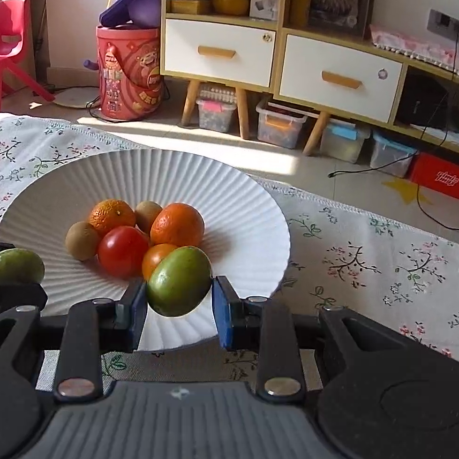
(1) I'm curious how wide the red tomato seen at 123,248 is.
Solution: 32 millimetres
